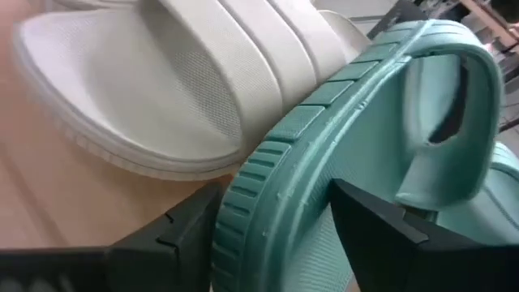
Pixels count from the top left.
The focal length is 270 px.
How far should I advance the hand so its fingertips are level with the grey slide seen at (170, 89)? ~25 millimeters
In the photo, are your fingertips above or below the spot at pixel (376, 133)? below
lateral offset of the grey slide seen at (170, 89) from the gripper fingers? left 50 millimeters
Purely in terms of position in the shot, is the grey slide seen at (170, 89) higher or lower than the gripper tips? higher
